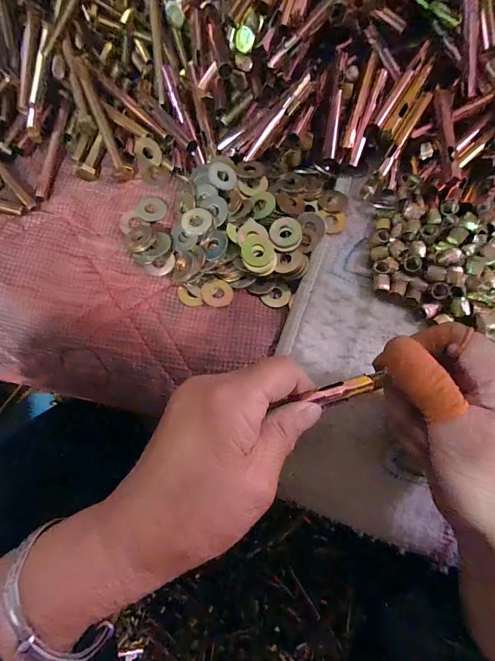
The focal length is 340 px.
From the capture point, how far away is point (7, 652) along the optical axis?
5.46 inches

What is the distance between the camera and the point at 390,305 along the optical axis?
256 mm

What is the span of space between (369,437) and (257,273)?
0.142 metres

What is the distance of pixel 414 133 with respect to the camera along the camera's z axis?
29.1 cm

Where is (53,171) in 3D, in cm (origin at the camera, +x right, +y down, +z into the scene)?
(-16.6, -13.6, 29.1)

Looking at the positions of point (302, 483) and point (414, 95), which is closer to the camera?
point (302, 483)

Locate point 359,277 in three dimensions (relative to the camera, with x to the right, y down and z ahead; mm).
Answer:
(87, -41, 264)

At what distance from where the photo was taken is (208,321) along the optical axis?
254 mm

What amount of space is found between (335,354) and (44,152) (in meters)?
0.298

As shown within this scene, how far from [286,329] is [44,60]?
303 mm

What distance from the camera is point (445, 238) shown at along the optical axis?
261mm

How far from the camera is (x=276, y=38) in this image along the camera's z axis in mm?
259

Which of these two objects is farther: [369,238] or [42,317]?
[369,238]

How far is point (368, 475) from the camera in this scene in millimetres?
234

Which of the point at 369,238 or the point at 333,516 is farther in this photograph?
the point at 369,238

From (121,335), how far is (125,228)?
91 mm

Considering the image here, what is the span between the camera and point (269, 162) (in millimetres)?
292

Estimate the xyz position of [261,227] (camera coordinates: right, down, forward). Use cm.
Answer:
(1.1, -8.1, 26.8)

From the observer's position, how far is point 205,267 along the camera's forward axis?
0.854 ft

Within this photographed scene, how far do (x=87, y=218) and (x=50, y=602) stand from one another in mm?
251

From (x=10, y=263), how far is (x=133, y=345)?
115 millimetres
